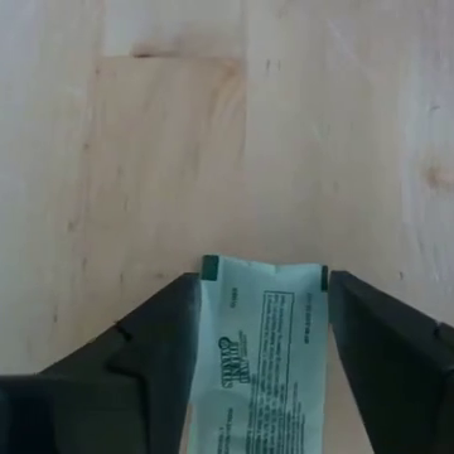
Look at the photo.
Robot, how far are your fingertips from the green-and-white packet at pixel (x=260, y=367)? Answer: 1.9 cm
